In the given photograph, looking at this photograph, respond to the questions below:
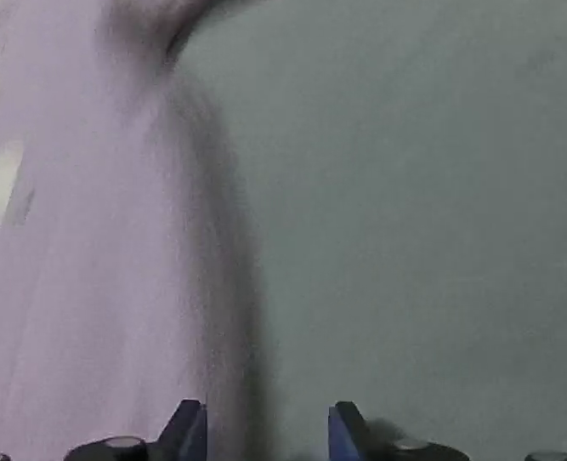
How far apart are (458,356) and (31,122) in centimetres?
27.4

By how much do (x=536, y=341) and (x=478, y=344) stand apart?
1.6cm

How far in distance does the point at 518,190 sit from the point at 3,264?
0.778 feet

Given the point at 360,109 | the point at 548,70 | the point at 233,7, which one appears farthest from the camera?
the point at 233,7

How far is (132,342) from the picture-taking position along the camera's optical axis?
216mm

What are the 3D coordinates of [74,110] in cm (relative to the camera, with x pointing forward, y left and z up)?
(31.0, 10.7, 6.2)

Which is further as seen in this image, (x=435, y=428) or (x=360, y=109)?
(x=360, y=109)

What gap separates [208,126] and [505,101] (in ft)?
0.39

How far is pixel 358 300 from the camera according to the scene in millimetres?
182

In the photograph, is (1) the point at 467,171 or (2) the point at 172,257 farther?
(2) the point at 172,257

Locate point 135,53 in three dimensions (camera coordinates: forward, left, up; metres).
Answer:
(0.299, 0.072, 0.088)

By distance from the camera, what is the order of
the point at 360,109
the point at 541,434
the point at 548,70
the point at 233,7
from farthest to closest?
the point at 233,7
the point at 360,109
the point at 548,70
the point at 541,434

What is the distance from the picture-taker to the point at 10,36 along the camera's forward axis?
415mm

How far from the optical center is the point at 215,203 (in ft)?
0.76

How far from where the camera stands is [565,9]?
0.18 meters

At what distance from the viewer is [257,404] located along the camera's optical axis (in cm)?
18.5

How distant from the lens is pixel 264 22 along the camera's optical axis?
0.26 metres

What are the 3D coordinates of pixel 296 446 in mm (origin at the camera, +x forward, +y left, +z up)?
(171, -4, -60)

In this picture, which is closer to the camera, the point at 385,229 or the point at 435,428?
the point at 435,428

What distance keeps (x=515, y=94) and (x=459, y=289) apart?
0.208 feet

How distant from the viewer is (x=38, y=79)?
1.155ft

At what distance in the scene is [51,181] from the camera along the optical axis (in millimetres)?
294

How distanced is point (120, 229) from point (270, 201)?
6.8 centimetres
